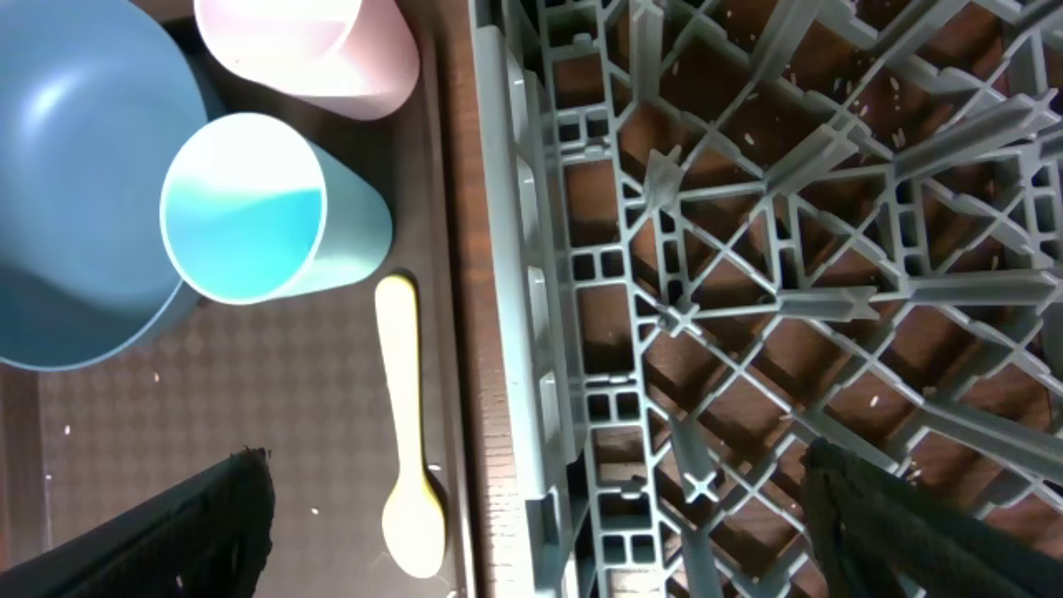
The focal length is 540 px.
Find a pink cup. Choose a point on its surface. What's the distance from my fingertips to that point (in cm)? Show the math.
Where the fingertips would meet: at (525, 494), depth ≈ 9.5 cm
Pink cup: at (362, 82), depth ≈ 23.9 cm
Ahead = object depth - fingertip depth = 23.9 - 9.5 = 14.4 cm
Right of the fingertips ≈ -7.3 cm
Down from the fingertips ≈ -13.0 cm
Straight-line distance = √(ahead² + right² + down²) = √(14.4² + (-7.3)² + (-13.0)²) = 20.7 cm
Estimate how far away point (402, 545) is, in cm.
28.1
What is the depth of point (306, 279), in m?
0.22
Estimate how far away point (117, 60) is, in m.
0.31
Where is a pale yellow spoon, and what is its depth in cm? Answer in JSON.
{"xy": [416, 522], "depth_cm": 27.9}
